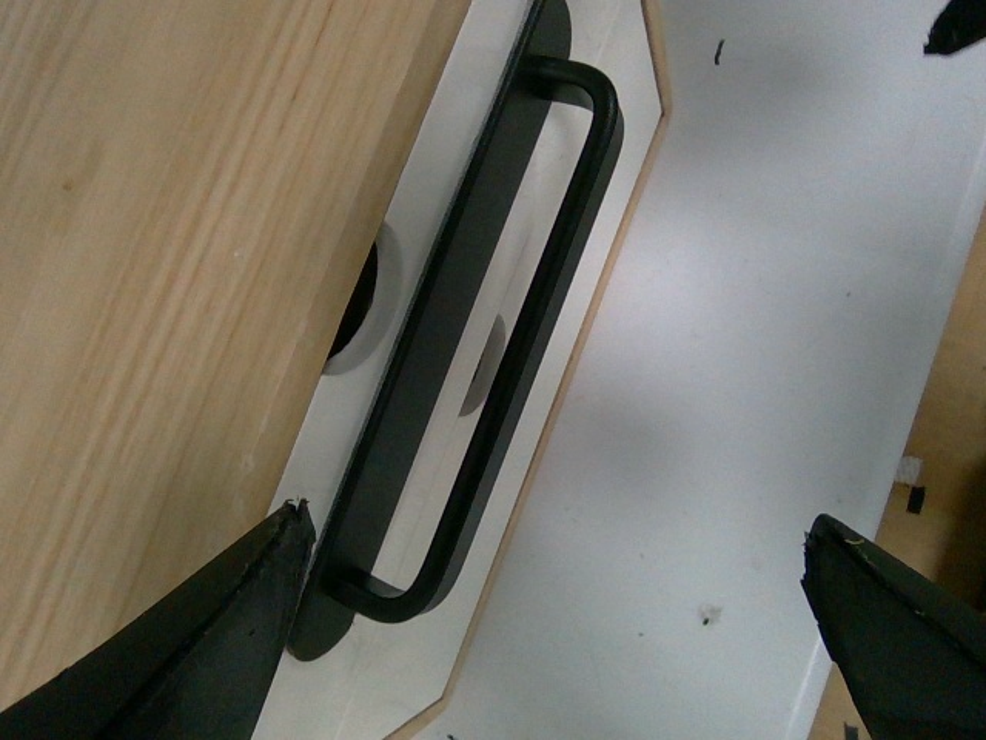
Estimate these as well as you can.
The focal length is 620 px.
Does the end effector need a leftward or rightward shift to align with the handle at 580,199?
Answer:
Right, no doubt.
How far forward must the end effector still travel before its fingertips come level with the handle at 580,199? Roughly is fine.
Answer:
10cm from the fingertips.
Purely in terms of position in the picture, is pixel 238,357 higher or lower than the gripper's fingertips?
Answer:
Pixel 238,357 is higher in the picture.
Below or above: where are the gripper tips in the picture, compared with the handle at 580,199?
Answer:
In the picture, the gripper tips are below the handle at 580,199.
